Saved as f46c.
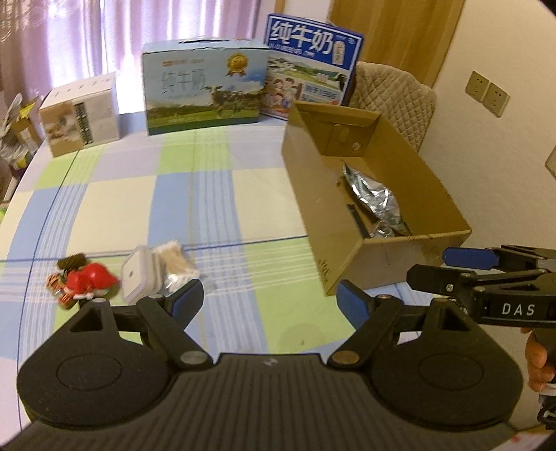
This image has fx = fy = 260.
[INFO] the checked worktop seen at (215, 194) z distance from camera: 44.5 centimeters
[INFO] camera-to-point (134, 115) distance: 57.7 centimeters
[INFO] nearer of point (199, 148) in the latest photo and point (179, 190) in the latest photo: point (179, 190) in the latest photo
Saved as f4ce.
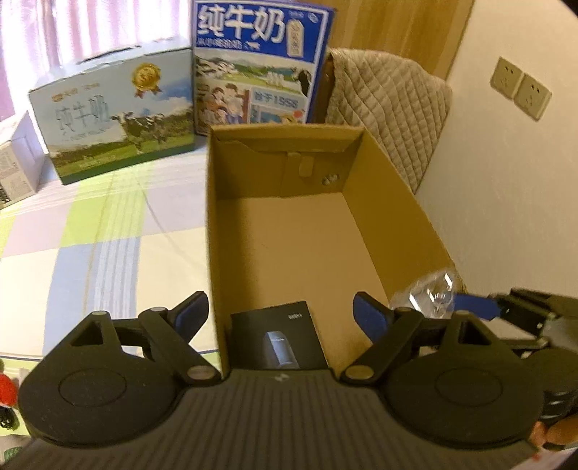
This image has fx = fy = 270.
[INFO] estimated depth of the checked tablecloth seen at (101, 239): 32.8 centimeters
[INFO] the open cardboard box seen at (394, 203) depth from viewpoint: 30.3 centimeters
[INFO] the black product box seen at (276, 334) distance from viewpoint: 24.1 centimeters
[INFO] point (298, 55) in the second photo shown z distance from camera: 34.2 centimeters
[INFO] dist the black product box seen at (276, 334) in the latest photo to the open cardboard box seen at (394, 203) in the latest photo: 20.1 centimeters
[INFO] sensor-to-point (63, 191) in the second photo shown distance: 36.9 centimeters
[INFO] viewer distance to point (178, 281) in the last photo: 31.2 centimeters
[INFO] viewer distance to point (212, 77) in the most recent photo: 40.2 centimeters
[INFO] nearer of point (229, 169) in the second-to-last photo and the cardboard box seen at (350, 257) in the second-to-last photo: the cardboard box seen at (350, 257) in the second-to-last photo
